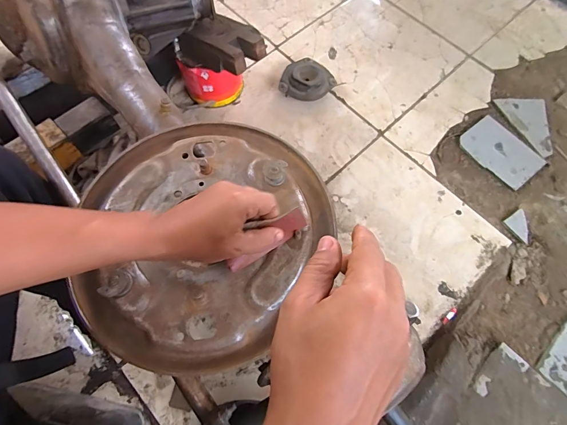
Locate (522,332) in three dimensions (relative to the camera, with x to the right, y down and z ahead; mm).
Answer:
(494, 248, 707)

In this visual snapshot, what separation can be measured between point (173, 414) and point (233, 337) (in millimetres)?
412

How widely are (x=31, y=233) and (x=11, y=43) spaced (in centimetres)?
46.9

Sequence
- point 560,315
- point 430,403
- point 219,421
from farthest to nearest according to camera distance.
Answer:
point 560,315, point 430,403, point 219,421

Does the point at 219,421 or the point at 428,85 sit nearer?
the point at 219,421

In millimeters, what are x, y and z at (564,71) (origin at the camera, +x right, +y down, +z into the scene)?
(793, -397, 964)

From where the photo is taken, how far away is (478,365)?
2.189ft

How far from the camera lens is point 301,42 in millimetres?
1000

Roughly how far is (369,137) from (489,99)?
0.356m

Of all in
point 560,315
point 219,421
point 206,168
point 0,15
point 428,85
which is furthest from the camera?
point 428,85

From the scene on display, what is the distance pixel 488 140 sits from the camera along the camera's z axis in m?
0.882

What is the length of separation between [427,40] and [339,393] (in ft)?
3.663

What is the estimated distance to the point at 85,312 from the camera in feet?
1.208

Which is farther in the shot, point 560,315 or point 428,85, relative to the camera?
point 428,85

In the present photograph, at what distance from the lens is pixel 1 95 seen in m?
0.479

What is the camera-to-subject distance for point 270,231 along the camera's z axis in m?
0.364

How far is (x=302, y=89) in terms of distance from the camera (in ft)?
2.912

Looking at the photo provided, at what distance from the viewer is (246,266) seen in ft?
1.227

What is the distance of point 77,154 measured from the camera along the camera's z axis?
703 millimetres

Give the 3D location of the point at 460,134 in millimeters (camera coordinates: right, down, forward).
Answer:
(462, -203, 894)

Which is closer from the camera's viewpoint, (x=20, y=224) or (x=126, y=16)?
(x=20, y=224)

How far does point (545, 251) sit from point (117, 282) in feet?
2.885

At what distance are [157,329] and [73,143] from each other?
512mm
